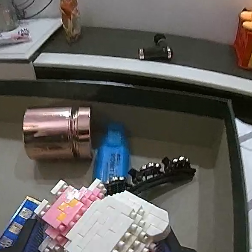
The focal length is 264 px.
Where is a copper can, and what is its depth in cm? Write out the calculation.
Pixel: (57, 132)
Opposite edges: (22, 134), (91, 133)
Span in the image = √((91 − 22)² + (134 − 133)²) = 69 px
True span ≈ 5.3 cm
Distance = focal length × true span ÷ span in the image = 264 × 5.3 ÷ 69 = 20.3 cm
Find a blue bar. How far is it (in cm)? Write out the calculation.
Pixel: (111, 151)
Opposite edges: (96, 151), (130, 155)
Span in the image = √((130 − 96)² + (155 − 151)²) = 34 px
True span ≈ 2.7 cm
Distance = focal length × true span ÷ span in the image = 264 × 2.7 ÷ 34 = 21.0 cm
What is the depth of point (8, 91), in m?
0.232
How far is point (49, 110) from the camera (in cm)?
20.4
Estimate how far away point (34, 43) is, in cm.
99.1
